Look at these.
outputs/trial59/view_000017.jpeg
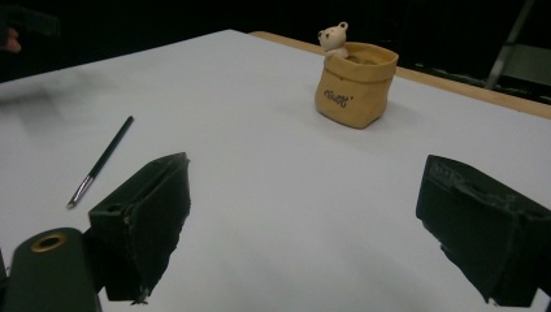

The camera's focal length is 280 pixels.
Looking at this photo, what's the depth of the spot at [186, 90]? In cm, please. 41.7 cm
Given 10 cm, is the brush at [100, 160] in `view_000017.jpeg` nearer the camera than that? no
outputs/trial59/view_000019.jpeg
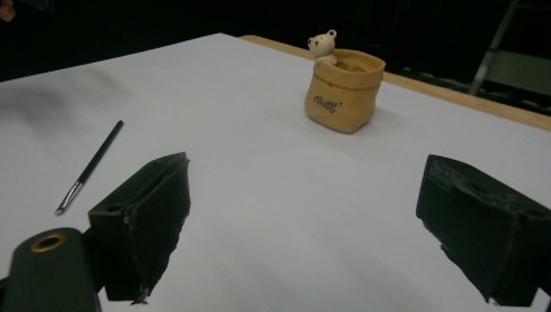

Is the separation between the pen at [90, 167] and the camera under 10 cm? no
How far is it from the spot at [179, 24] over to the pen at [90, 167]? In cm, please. 108.1 cm
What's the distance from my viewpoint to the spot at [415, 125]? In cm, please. 35.2 cm
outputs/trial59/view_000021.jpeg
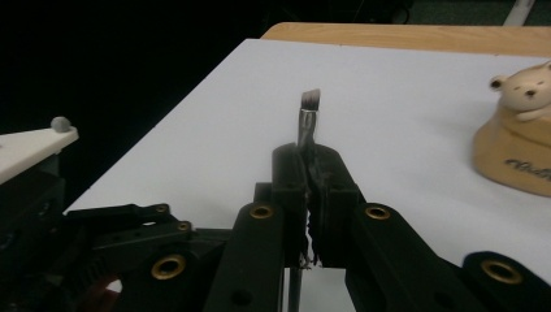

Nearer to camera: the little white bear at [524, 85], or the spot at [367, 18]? the little white bear at [524, 85]
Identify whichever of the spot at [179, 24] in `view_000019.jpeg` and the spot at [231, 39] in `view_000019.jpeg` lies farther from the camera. the spot at [179, 24] in `view_000019.jpeg`
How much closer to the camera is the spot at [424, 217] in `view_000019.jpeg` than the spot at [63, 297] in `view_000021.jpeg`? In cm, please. 3.5 cm
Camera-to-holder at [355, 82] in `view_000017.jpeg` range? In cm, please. 29.5 cm
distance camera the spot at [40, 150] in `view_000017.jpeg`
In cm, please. 30.6 cm
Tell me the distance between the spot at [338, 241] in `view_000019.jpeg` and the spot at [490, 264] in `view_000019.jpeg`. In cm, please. 15.7 cm
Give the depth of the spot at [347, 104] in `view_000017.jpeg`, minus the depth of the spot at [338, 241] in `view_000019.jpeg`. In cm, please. 9.4 cm
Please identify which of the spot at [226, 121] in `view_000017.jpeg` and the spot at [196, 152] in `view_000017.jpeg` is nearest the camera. the spot at [196, 152] in `view_000017.jpeg`
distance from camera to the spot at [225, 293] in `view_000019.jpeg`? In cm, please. 18.6 cm
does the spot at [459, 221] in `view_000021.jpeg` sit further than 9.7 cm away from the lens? yes
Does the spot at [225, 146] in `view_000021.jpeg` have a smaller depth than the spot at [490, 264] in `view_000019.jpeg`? no
